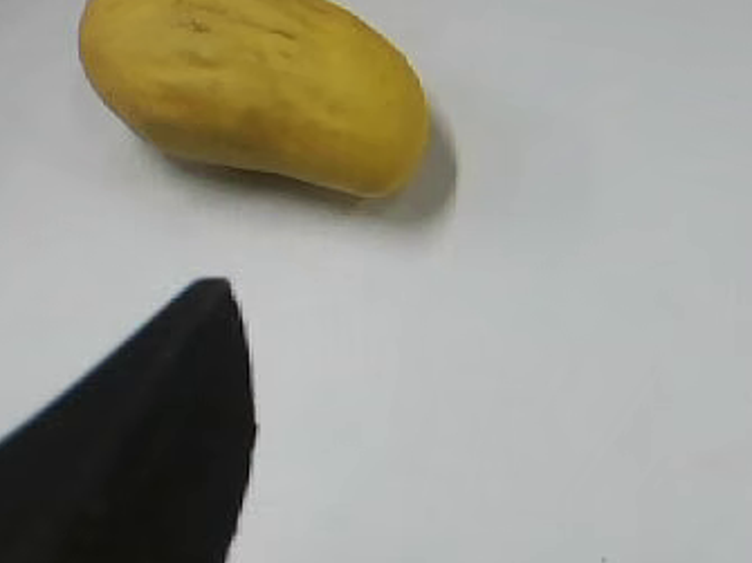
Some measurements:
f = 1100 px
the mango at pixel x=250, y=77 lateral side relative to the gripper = left
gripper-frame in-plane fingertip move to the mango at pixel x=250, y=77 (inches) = 2.9 to the left, 1.6 down
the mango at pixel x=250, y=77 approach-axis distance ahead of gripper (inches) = 7.7
